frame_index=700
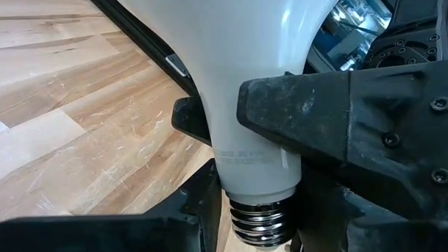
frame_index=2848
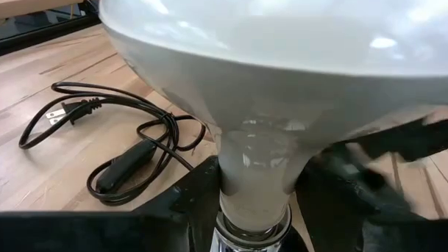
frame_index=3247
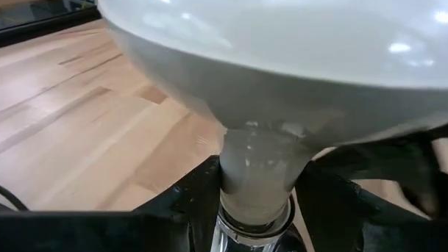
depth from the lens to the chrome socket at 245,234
10.7 cm

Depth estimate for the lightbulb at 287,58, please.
4.5 cm

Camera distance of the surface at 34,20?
40.3 cm

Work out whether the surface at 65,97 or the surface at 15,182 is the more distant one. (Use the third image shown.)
the surface at 65,97

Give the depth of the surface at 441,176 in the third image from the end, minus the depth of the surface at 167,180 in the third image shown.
-13.5 cm

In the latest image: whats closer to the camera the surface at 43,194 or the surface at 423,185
the surface at 423,185

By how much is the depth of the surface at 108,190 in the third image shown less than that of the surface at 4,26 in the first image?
8.6 cm

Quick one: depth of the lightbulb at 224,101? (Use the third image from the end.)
7.6 cm

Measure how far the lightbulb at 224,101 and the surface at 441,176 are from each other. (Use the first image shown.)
7.5 cm

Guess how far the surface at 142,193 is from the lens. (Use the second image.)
20.8 cm

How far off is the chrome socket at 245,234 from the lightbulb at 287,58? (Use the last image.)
8.8 cm

